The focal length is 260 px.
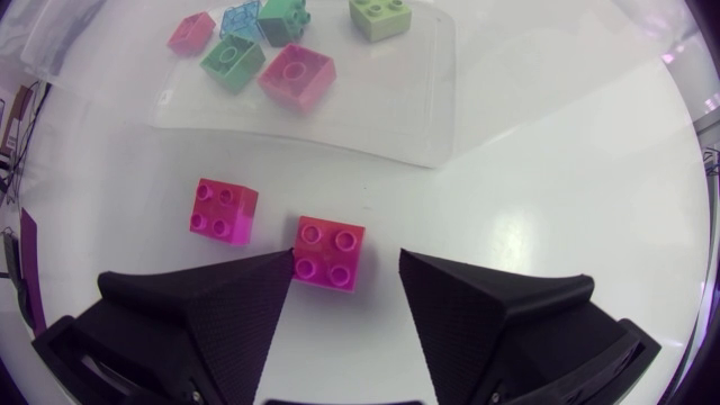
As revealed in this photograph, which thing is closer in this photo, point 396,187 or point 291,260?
point 291,260

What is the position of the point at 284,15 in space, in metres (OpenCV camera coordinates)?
(-0.041, -0.110, 0.130)

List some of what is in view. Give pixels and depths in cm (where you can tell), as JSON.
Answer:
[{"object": "clear container", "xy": [388, 107]}, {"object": "red brick", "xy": [329, 253], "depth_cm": 11.5}, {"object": "pink brick", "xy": [223, 210], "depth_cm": 12.3}]

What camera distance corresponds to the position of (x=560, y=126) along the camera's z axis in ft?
0.45

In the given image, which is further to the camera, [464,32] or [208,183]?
[464,32]

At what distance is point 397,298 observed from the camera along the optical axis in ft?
0.42

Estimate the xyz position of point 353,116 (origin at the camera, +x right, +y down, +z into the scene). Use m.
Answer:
(0.002, -0.043, 0.147)

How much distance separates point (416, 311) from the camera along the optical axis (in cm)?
9.4

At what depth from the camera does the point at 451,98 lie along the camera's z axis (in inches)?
5.73

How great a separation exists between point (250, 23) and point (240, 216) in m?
0.14

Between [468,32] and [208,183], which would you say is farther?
[468,32]

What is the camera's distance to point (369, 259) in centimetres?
13.2

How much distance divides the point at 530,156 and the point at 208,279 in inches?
7.05

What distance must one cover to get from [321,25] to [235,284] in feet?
0.59

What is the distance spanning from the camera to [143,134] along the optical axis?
162 mm

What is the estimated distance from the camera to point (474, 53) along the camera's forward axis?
0.497ft

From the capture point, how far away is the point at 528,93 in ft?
0.47

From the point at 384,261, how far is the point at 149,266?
16.9 cm
